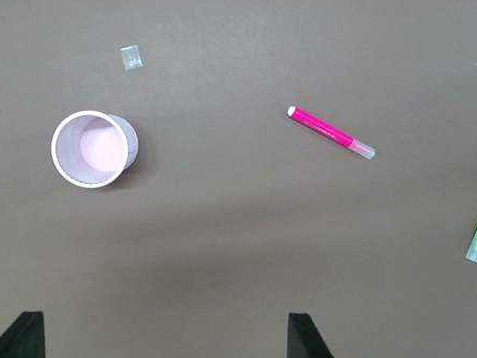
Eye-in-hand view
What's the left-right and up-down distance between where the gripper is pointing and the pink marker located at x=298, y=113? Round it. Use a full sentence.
Pointing the fingers straight at the pink marker located at x=298, y=113 calls for a shift of 15 cm right and 10 cm up.
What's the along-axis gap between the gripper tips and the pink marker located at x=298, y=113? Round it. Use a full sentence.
Ignoring sideways offset, the pink marker located at x=298, y=113 is ahead of the fingertips along the approach axis by 41 cm.
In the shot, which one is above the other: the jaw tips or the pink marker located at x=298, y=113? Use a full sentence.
In the shot, the pink marker located at x=298, y=113 is above the jaw tips.
